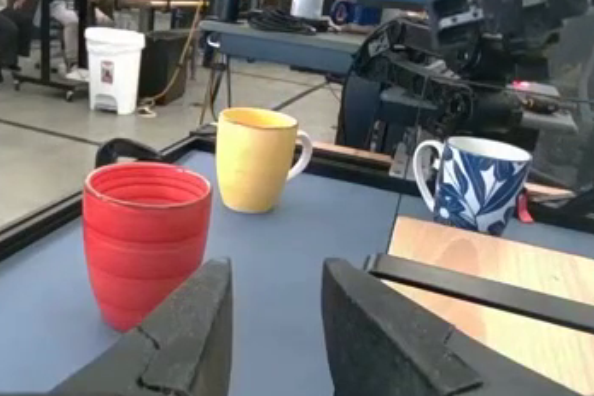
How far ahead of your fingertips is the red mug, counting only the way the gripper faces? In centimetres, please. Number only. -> 22.8
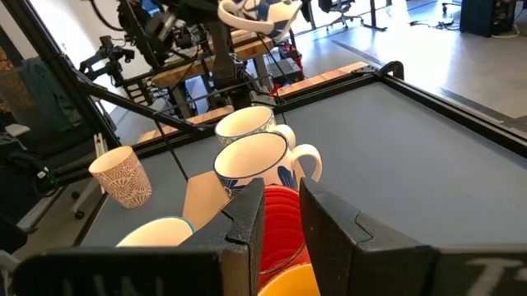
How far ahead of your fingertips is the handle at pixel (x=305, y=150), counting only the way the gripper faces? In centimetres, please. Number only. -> 18.0
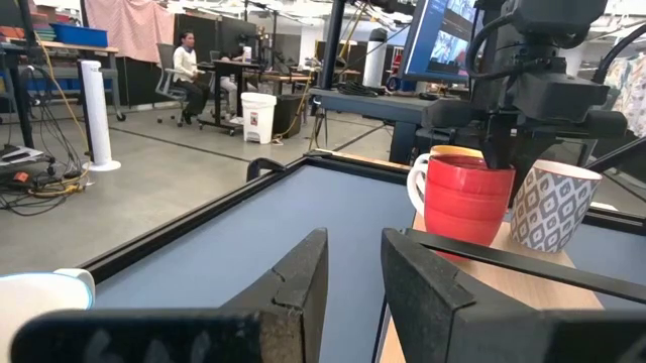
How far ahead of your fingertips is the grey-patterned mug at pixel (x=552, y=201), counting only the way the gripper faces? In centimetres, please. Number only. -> 26.8
